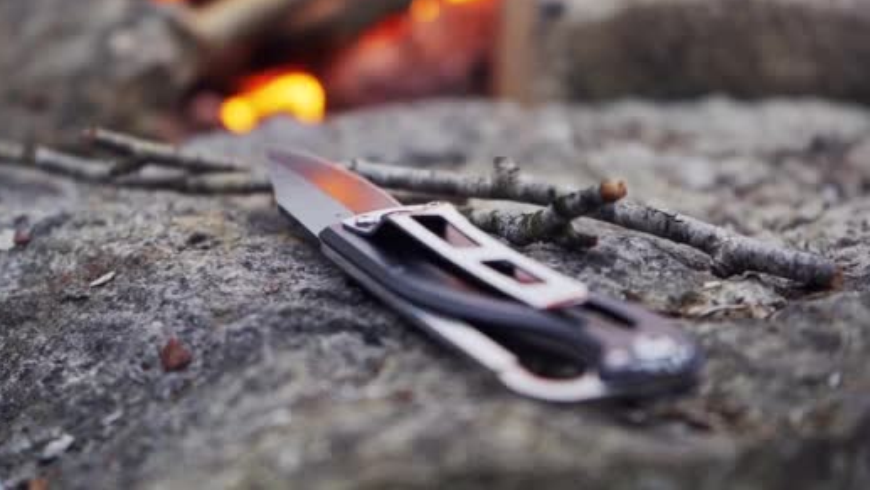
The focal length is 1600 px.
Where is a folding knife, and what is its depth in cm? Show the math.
Pixel: (482, 292)
Edges: (270, 174), (680, 389)
Apparent size = √((680 - 270)² + (389 - 174)²) = 463 px
Actual size ≈ 12.8 cm
Distance = focal length × actual size / apparent size = 1600 × 12.8 / 463 = 44.2 cm
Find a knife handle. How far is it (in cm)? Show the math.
Pixel: (498, 314)
Edges: (320, 239), (694, 371)
Apparent size = √((694 - 320)² + (371 - 239)²) = 397 px
Actual size ≈ 10.7 cm
Distance = focal length × actual size / apparent size = 1600 × 10.7 / 397 = 43.1 cm
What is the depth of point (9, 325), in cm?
53.7
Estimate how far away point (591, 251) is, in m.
0.52
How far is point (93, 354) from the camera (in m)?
0.50
